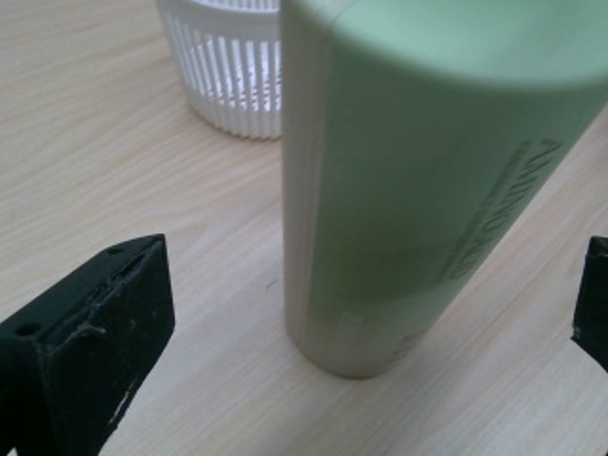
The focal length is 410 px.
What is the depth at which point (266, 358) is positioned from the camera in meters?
0.218

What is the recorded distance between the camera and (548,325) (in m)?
0.230

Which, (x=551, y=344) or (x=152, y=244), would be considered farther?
(x=551, y=344)

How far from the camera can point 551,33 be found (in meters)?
0.068

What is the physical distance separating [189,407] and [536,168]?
0.617 feet

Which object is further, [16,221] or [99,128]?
[99,128]

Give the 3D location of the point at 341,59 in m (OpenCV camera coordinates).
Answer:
(0.007, -0.031, 0.075)

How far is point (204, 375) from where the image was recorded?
21.3 centimetres

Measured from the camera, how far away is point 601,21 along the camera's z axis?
0.070m

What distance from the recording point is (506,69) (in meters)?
0.065

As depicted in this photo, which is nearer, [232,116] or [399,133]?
[399,133]

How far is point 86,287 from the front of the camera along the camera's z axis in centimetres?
7.1

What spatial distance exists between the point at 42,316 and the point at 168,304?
0.029 metres

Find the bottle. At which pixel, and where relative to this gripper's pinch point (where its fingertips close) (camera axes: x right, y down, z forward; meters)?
(428, 181), offset (0.008, -0.017, -0.026)

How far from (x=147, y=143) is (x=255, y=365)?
181 millimetres

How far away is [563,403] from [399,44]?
221mm

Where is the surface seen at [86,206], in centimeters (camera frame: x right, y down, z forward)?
(-13.7, -1.4, 27.2)

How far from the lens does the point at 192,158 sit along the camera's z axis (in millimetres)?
298
